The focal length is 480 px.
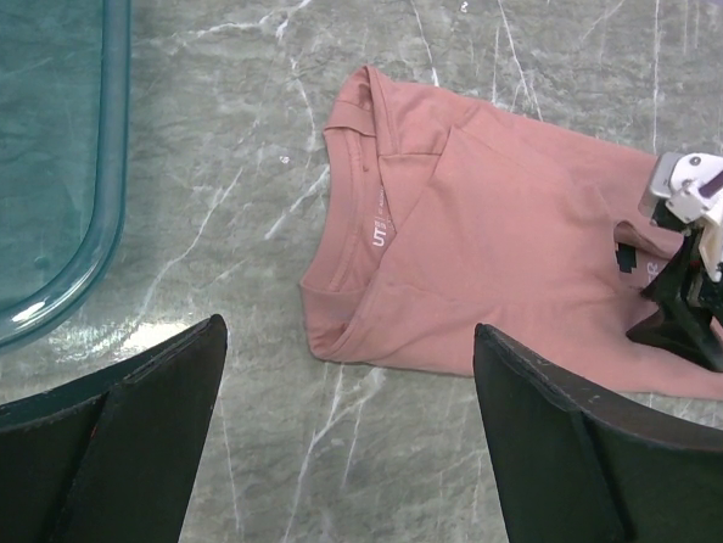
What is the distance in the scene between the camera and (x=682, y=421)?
0.076 m

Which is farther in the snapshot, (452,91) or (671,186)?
(452,91)

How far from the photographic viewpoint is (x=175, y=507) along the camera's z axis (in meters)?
0.113

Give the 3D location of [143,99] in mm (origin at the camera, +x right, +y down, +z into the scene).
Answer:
(-161, -127, 352)

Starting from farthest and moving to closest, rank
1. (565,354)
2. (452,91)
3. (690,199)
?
(452,91) > (565,354) > (690,199)

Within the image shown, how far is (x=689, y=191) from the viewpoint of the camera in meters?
0.291

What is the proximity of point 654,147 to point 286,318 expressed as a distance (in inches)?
16.95

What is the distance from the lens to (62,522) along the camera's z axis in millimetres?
72

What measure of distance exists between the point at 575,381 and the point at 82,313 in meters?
0.308

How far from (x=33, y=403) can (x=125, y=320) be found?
0.821 ft

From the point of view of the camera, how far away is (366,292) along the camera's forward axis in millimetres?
344

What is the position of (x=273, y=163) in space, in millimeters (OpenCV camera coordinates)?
(-68, -83, 369)

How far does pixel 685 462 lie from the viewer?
4.9 centimetres

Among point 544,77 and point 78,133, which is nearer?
point 78,133

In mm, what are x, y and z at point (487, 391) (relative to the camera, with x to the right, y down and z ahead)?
(35, 33, 131)

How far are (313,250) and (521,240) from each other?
18.1 cm

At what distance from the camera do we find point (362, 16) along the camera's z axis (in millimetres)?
428

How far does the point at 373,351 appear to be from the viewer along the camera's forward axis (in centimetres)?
32.4

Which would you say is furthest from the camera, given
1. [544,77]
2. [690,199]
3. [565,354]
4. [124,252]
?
[544,77]

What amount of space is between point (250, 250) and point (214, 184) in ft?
0.183

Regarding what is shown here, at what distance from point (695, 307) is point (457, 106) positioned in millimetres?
247

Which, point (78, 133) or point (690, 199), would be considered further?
point (78, 133)

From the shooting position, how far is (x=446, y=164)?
40.1cm
